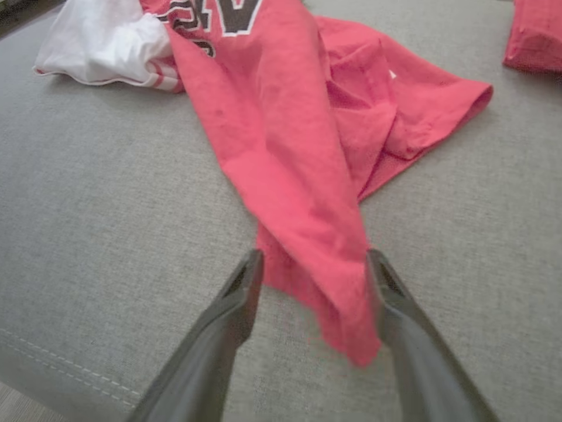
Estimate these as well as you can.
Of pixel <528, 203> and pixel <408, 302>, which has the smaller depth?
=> Pixel <408, 302>
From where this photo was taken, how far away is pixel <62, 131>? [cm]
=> About 24 cm
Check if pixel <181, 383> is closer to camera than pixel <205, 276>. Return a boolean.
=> True
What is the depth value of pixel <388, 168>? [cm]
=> About 16 cm
